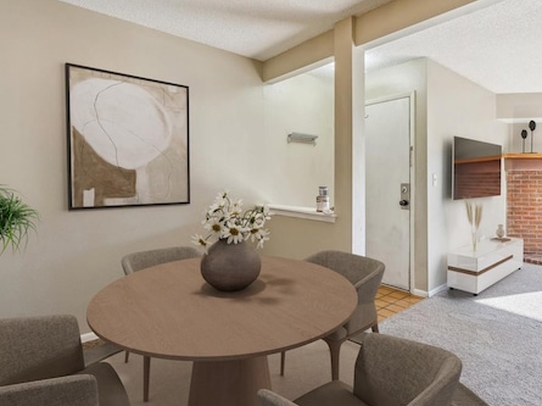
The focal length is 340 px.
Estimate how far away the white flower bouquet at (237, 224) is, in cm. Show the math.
Edge pixels: (193, 238), (268, 238)
Real size ≈ 33.4 cm
Apparent size = 268 - 193 = 75 px
Depth = focal length * real size / apparent size = 340 * 33.4 / 75 = 151.4 cm
